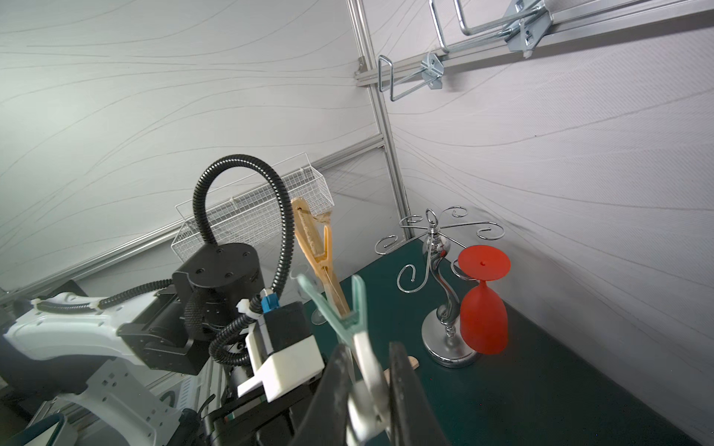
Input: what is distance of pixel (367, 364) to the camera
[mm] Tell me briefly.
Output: Looks like 82 millimetres.
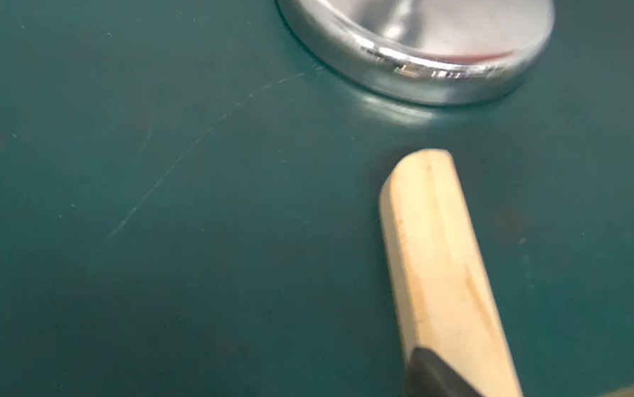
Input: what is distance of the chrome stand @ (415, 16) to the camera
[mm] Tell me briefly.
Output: Looks like 251 millimetres.
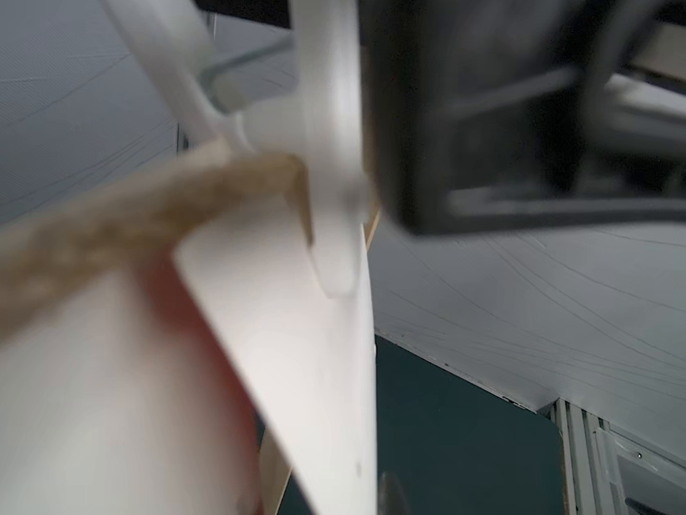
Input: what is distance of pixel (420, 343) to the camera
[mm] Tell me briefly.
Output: Looks like 714 millimetres.
